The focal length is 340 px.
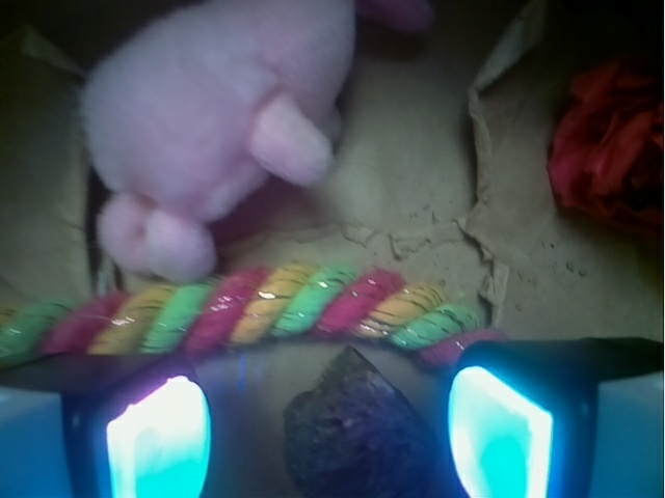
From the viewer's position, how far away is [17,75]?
7.8 centimetres

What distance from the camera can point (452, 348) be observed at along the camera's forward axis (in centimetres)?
8.0

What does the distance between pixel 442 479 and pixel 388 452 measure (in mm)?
33

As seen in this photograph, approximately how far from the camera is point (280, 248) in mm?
91

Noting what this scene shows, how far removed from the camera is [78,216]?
0.264 feet

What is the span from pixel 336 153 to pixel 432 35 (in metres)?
0.047

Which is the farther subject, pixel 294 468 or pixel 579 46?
pixel 579 46

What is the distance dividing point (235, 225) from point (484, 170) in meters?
0.068

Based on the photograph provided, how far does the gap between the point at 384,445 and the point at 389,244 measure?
0.049 meters

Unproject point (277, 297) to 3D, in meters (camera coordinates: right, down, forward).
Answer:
(-0.009, 0.010, 0.078)

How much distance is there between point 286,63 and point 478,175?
5.9 centimetres

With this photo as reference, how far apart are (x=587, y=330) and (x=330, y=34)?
107mm

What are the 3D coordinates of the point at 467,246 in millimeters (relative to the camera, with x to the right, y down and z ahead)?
(42, -2, 95)

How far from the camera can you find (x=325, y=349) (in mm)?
89

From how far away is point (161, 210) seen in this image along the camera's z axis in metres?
0.068

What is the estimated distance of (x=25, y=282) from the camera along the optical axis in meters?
0.080

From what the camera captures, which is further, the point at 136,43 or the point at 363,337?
the point at 363,337

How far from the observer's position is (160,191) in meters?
0.062

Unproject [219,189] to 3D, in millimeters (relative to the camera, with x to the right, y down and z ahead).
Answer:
(-18, -12, 63)

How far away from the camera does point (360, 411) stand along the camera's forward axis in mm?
67

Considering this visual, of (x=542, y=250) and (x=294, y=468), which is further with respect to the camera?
(x=542, y=250)
